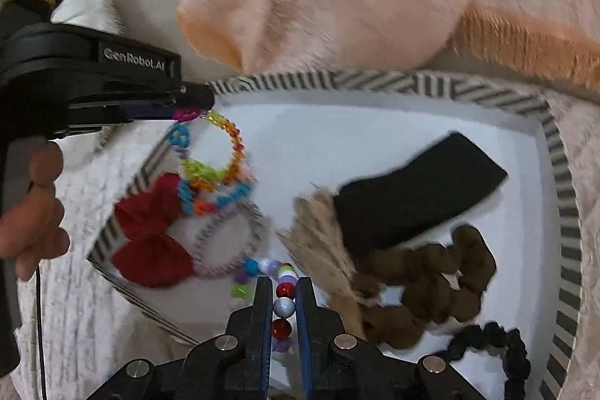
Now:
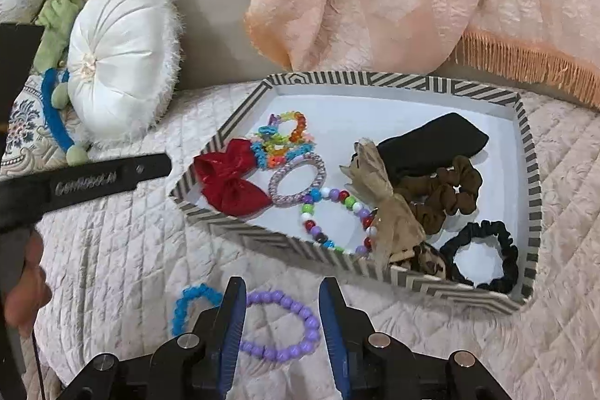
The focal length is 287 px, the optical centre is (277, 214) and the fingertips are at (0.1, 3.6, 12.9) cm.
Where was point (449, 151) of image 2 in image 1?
[447, 203]
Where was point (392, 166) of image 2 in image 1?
[360, 232]
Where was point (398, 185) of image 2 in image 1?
[365, 265]
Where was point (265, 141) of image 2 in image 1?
[195, 177]
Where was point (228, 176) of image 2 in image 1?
[149, 229]
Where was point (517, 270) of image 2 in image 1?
[521, 396]
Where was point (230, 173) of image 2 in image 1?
[152, 224]
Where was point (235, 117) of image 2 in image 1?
[165, 143]
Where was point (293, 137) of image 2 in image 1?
[228, 172]
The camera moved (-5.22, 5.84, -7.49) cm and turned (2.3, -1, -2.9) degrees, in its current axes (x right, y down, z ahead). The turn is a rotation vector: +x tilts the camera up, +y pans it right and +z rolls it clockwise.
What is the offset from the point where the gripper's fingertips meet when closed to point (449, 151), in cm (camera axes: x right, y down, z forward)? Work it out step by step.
Match in image 1: (447, 203)
Lens distortion: too large to triangulate
Depth by eye ≈ 21.1 cm
Right of the camera ≈ 14.8 cm
Down from the camera ≈ -5.4 cm
From the fingertips = (right, down, depth) - fingertips = (14.8, -5.4, 21.1) - (0.1, 3.6, 12.9) = (14.7, -9.0, 8.2) cm
Is that point where the fingertips would close? no
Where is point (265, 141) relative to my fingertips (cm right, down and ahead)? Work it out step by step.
Match in image 1: (195, 177)
Lens distortion: small
Corrected for the turn = (195, 177) rotated by (-2.3, 1, 2.9) degrees = (202, 185)
Parallax in x = 202 - 265 = -63 px
Pixels from centre = 202 - 277 = -75 px
Depth = (focal length * move right - pixels from centre * move ahead) / parallax = (287 * (-5.22) - (-75) * (-7.49)) / (-63) = (-1498.14 - 561.75) / (-63) = -2059.89 / (-63) = 32.7 cm
Right of the camera ≈ -1.4 cm
Down from the camera ≈ -8.5 cm
From the fingertips = (right, down, depth) - fingertips = (-1.4, -8.5, 32.7) - (0.1, 3.6, 12.9) = (-1.5, -12.1, 19.8) cm
Is that point where the fingertips would close? no
